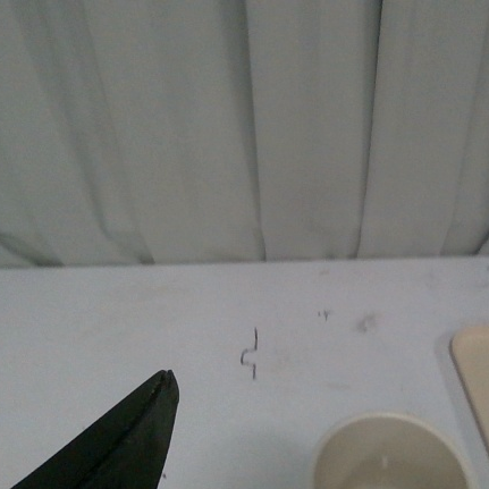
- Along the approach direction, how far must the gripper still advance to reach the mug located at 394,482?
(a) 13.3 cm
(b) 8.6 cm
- (a)
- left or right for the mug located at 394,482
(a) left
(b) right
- (b)
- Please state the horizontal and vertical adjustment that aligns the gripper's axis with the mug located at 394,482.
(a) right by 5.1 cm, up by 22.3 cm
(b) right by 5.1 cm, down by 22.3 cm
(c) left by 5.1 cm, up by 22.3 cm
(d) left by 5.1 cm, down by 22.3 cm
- (b)
